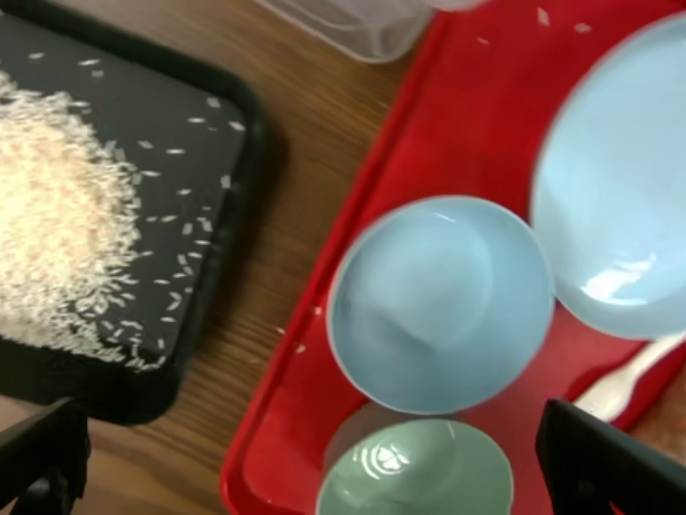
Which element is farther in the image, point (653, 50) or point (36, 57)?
point (653, 50)

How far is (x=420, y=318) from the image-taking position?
29.0cm

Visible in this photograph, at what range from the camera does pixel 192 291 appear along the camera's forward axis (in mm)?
263

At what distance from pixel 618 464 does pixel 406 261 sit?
206mm

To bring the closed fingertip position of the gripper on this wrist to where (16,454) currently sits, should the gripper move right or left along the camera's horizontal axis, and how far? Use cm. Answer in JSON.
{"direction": "left", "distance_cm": 4.5}

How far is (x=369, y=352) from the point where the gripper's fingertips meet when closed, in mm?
184

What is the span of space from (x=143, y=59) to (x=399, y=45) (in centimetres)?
12.9

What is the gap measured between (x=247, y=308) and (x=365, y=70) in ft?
0.487

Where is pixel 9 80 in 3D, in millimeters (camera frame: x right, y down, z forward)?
(-164, -87, 217)

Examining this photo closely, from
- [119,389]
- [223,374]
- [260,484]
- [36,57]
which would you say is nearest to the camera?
[36,57]

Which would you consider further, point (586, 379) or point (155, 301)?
point (586, 379)

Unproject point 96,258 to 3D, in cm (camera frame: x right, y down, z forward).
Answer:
(-13.5, 0.0, 24.7)

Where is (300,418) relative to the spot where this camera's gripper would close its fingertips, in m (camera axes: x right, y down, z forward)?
(-0.021, 0.069, 0.202)

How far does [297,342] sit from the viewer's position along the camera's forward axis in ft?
0.920

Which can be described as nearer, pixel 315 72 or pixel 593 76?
pixel 315 72

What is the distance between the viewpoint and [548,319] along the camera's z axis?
0.249 metres

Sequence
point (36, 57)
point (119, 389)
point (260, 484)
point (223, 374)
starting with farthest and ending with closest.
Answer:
point (260, 484) > point (223, 374) > point (119, 389) > point (36, 57)

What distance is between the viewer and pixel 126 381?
0.266m

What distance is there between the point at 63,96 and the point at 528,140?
251 mm

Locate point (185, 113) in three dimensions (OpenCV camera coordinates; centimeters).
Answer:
(-8.2, -7.5, 23.6)

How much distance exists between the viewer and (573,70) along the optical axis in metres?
0.266

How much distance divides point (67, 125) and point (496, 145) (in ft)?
0.758

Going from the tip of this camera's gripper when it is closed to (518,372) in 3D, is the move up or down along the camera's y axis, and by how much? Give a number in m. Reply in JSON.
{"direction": "down", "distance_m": 0.028}

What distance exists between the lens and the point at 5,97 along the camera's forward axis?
21.8cm

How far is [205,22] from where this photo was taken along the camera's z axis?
8.99 inches

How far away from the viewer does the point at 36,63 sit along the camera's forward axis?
0.713ft

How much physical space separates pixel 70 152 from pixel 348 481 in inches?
10.37
